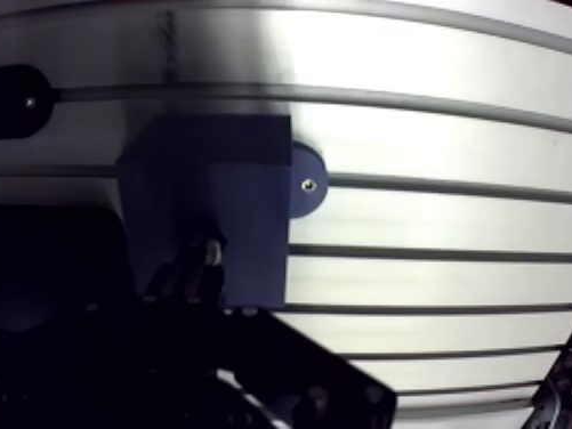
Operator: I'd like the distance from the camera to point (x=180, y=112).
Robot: Point (x=180, y=112) sits about 23.2 cm away.
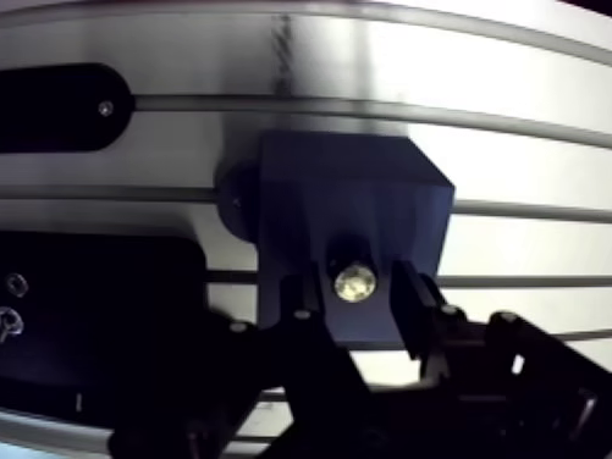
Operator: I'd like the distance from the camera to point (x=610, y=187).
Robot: Point (x=610, y=187) sits about 25.5 cm away.
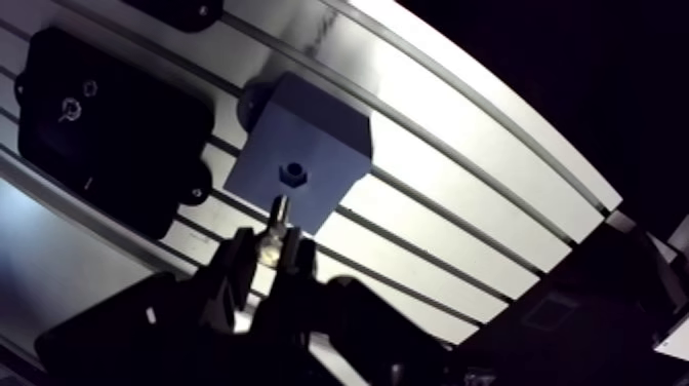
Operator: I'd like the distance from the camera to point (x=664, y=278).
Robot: Point (x=664, y=278) sits about 130.2 cm away.
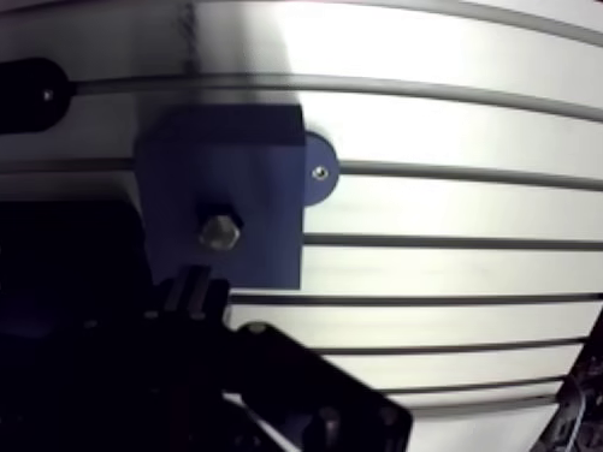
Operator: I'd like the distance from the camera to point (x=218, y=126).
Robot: Point (x=218, y=126) sits about 21.2 cm away.
